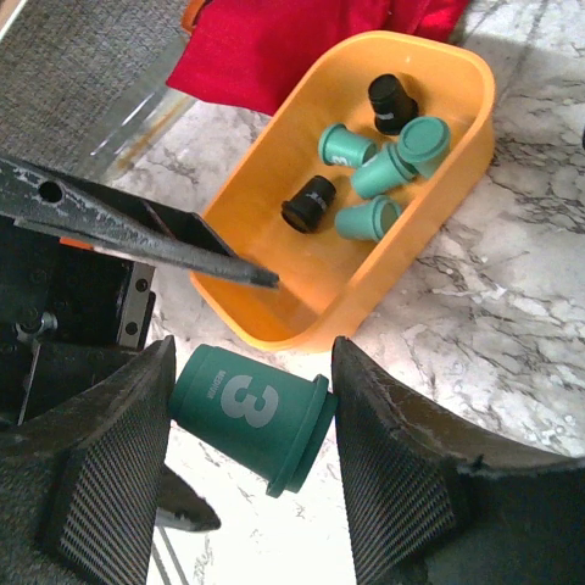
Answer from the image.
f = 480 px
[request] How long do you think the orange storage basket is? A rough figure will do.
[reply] I make the orange storage basket about 24 cm.
